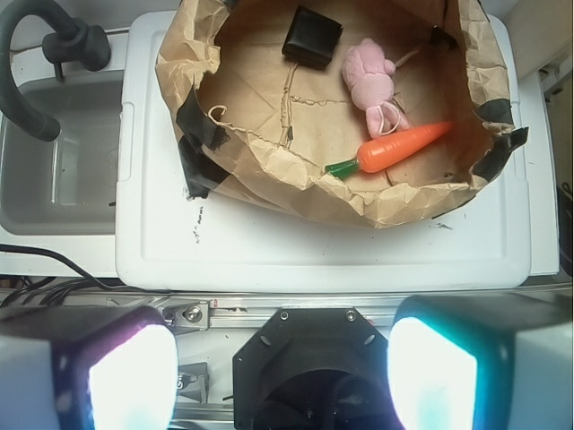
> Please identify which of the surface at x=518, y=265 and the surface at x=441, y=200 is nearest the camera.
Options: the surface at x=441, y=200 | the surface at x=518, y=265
the surface at x=441, y=200
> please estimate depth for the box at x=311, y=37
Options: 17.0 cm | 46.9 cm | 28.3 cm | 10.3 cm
28.3 cm
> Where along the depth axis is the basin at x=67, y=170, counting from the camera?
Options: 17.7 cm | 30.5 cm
30.5 cm
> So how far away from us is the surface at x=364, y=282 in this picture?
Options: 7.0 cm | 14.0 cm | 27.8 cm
27.8 cm
